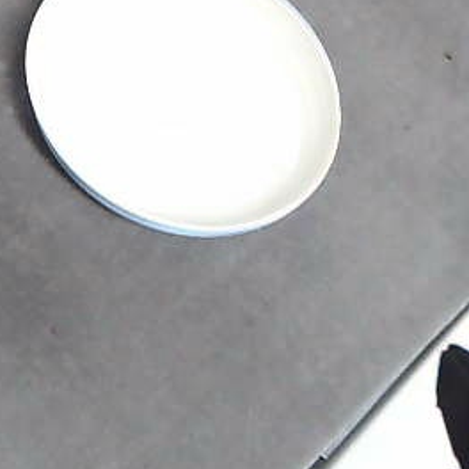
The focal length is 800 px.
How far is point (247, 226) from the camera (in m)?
0.474
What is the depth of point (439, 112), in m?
0.566
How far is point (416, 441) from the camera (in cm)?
47.1
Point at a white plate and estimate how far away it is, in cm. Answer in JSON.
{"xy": [183, 87], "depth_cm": 51.7}
